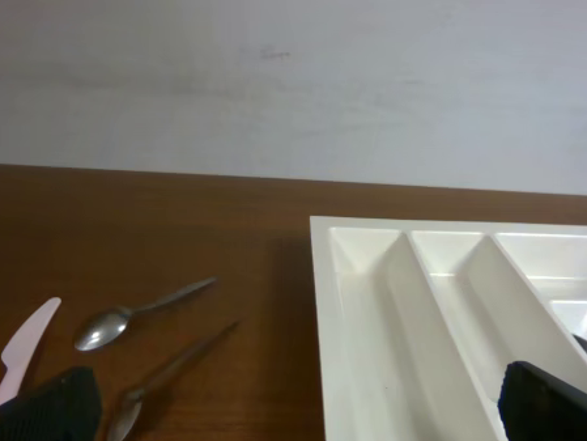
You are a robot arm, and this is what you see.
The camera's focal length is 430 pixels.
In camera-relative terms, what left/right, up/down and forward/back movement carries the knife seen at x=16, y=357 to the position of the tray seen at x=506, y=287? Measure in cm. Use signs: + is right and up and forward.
(+38.8, +4.6, +5.7)

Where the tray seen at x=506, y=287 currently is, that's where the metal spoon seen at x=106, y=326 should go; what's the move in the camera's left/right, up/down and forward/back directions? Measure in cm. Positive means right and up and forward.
(+32.8, +2.5, +4.1)

